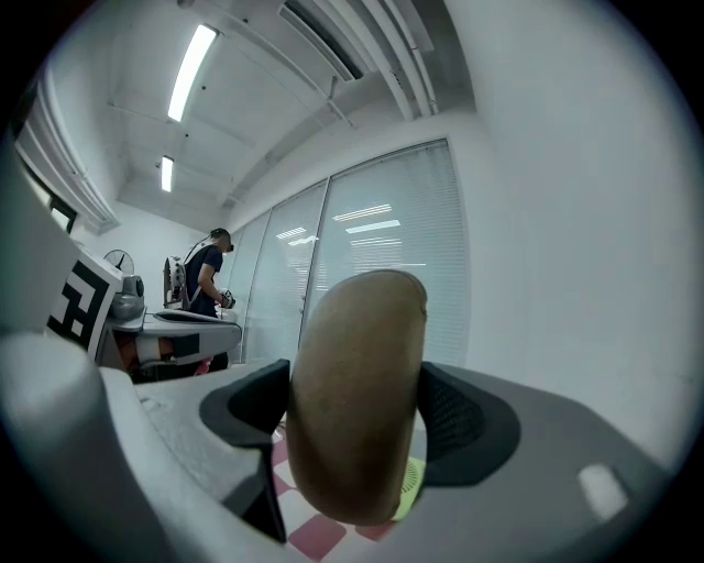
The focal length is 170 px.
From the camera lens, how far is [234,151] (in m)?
2.188

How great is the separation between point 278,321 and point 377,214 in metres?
1.247

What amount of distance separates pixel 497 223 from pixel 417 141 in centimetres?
90.0

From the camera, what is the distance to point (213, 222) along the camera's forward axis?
3892 millimetres

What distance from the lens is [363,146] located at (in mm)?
1338

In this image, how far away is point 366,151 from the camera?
1.290 meters

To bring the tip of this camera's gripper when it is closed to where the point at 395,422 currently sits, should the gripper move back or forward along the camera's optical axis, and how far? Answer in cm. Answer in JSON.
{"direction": "back", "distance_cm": 4.7}

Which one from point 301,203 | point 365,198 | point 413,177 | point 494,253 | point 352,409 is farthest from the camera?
point 301,203

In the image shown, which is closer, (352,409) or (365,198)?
(352,409)

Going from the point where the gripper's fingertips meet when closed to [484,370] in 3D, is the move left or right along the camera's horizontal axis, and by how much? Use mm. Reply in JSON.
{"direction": "right", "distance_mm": 570}

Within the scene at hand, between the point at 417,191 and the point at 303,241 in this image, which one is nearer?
the point at 417,191

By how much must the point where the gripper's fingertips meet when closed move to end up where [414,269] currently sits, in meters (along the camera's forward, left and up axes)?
(0.767, -0.341, 0.114)

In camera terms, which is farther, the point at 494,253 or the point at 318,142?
the point at 318,142

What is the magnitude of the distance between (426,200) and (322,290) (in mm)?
932

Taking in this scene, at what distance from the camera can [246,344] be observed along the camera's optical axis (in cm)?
173.6

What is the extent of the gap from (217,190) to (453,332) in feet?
17.492

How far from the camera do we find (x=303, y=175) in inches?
72.52

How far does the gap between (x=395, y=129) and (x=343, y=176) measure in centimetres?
66.1

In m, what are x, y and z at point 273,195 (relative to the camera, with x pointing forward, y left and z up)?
(2.235, 1.219, 1.318)

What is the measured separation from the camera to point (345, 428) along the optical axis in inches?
2.25

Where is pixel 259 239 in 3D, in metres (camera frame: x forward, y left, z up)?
(2.142, 1.336, 0.598)

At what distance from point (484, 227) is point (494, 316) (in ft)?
1.419

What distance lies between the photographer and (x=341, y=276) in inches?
45.20

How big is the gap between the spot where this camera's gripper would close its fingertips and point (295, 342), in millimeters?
1317

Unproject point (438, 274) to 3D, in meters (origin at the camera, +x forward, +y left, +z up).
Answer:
(0.794, -0.436, 0.035)

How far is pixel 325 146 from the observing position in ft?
5.768

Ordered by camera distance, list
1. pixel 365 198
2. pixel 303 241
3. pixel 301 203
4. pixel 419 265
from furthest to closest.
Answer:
pixel 301 203 > pixel 303 241 > pixel 365 198 > pixel 419 265
